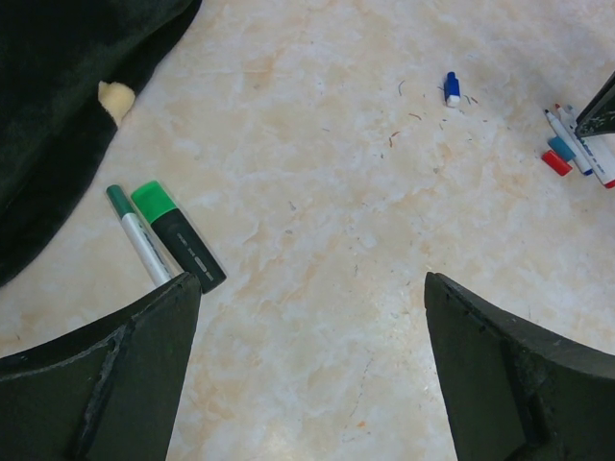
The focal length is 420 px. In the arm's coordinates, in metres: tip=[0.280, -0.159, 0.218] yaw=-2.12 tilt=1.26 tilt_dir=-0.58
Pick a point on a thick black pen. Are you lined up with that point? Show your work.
Thick black pen: pixel (170, 225)
Going straight down, the gripper lands at: (281, 349)
Gap right in the image ≈ -0.096 m
Gap up in the image ≈ 0.095 m
Image right, in the arm's axes = (cos(yaw), sin(yaw)) = (cos(-2.12), sin(-2.12)) = (-0.522, -0.853)
Image up, in the arm's axes = (-sin(yaw), cos(yaw)) = (0.853, -0.522)
Move = gap right × image right + gap up × image up = -0.096 × (-0.522, -0.853) + 0.095 × (0.853, -0.522) = (0.131, 0.032) m
New position = tip + move = (0.280, -0.159) + (0.131, 0.032) = (0.411, -0.127) m
Length of the move = √(0.131² + 0.032²) = 0.135 m
Lined up (within 0.02 m)? 0.135 ≥ 0.02, so no
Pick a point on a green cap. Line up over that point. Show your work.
Green cap: pixel (150, 197)
Going straight down, the gripper lands at: (281, 349)
Gap right in the image ≈ -0.116 m
Gap up in the image ≈ 0.118 m
Image right, in the arm's axes = (cos(yaw), sin(yaw)) = (cos(-2.12), sin(-2.12)) = (-0.522, -0.853)
Image up, in the arm's axes = (-sin(yaw), cos(yaw)) = (0.853, -0.522)
Move = gap right × image right + gap up × image up = -0.116 × (-0.522, -0.853) + 0.118 × (0.853, -0.522) = (0.161, 0.037) m
New position = tip + move = (0.280, -0.159) + (0.161, 0.037) = (0.441, -0.122) m
Length of the move = √(0.161² + 0.037²) = 0.165 m
Lined up already (within 0.02 m)? 0.165 ≥ 0.02, so no
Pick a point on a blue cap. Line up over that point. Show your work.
Blue cap: pixel (557, 144)
Going straight down, the gripper lands at: (281, 349)
Gap right in the image ≈ 0.296 m
Gap up in the image ≈ 0.223 m
Image right, in the arm's axes = (cos(yaw), sin(yaw)) = (cos(-2.12), sin(-2.12)) = (-0.522, -0.853)
Image up, in the arm's axes = (-sin(yaw), cos(yaw)) = (0.853, -0.522)
Move = gap right × image right + gap up × image up = 0.296 × (-0.522, -0.853) + 0.223 × (0.853, -0.522) = (0.036, -0.369) m
New position = tip + move = (0.280, -0.159) + (0.036, -0.369) = (0.316, -0.528) m
Length of the move = √(0.036² + (-0.369)²) = 0.371 m
Lined up already (within 0.02 m)? 0.371 ≥ 0.02, so no
